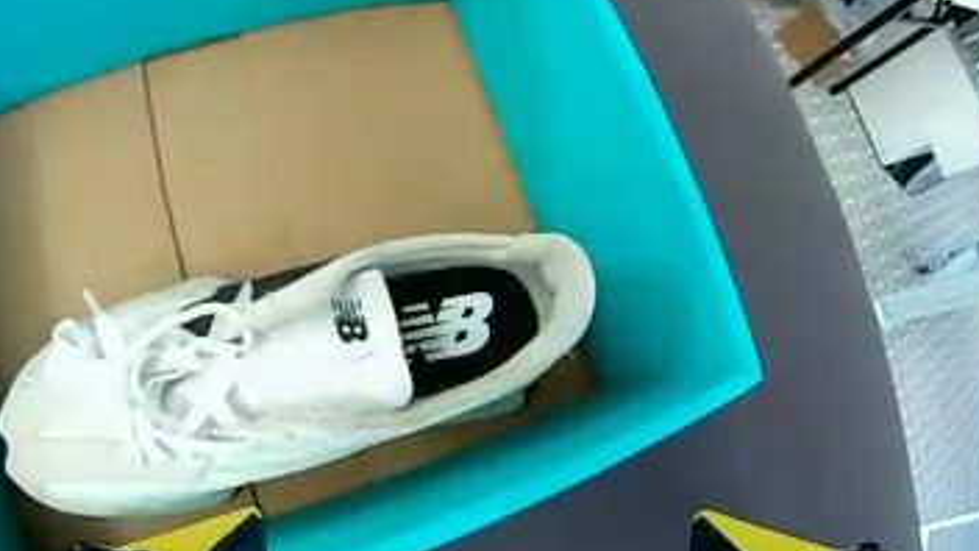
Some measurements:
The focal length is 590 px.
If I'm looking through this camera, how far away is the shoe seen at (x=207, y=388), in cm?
The depth is 20.7 centimetres.
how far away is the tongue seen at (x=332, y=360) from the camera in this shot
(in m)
The tongue seen at (x=332, y=360) sits about 0.210 metres away.
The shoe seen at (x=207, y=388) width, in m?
About 0.074 metres across.
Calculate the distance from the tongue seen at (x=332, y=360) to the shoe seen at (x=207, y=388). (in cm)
They're about 5.2 centimetres apart.
